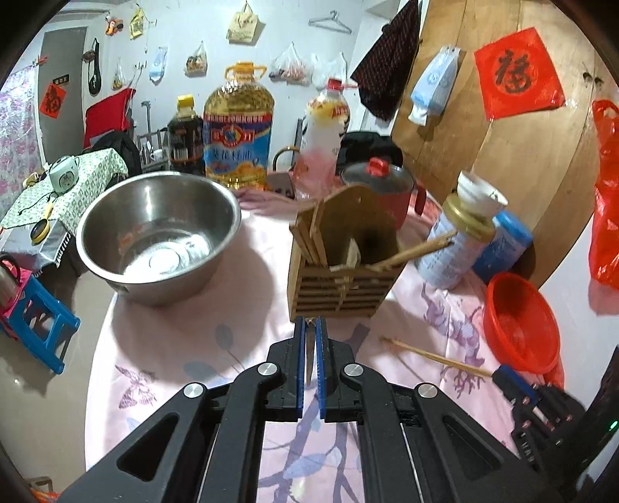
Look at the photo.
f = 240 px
<question>What's the range from the camera to the spot at (160,320) in cm?</question>
<answer>29.9</answer>
<question>The spot at (463,368) is how far from the camera in cm?</question>
<answer>33.4</answer>
<question>Tell me the distance from the camera to the spot at (442,91). Answer in cm.</question>
<answer>65.3</answer>
